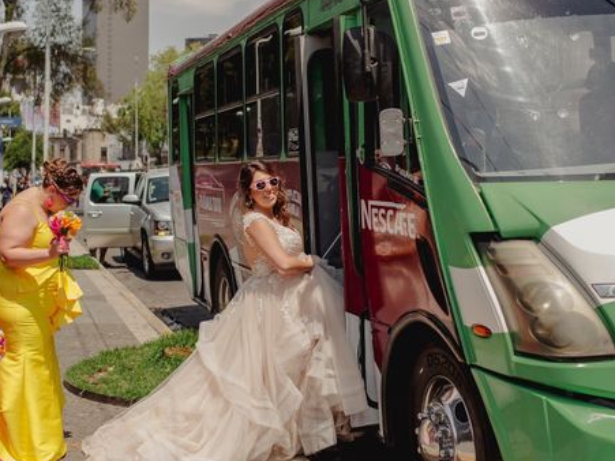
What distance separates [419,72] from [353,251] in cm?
141

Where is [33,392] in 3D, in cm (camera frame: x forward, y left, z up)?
(561, 152, -90)

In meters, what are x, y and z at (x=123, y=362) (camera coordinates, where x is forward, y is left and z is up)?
(8.34, 1.52, -1.08)

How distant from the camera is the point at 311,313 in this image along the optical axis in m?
5.90

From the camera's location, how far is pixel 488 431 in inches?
167

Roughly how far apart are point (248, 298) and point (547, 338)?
97.7 inches

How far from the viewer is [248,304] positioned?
5.92 meters

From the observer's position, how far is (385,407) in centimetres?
521

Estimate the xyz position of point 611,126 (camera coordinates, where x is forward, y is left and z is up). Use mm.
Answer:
(4459, -1319, 453)

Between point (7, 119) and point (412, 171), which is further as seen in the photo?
point (7, 119)

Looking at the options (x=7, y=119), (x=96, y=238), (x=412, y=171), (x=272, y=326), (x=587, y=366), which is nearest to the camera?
(x=587, y=366)

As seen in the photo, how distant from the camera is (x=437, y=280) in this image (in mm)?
4577

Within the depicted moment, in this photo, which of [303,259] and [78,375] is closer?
[303,259]

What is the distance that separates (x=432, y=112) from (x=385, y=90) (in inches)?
18.0

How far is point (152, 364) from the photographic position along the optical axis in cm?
824

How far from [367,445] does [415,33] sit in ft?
9.92

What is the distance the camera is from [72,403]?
7.27m

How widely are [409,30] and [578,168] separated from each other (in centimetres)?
105

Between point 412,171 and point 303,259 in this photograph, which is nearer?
point 412,171

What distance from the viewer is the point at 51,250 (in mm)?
5563

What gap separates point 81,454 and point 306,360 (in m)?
1.42

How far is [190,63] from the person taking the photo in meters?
11.1

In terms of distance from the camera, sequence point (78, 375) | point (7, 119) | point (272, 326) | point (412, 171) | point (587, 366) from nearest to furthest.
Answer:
1. point (587, 366)
2. point (412, 171)
3. point (272, 326)
4. point (78, 375)
5. point (7, 119)
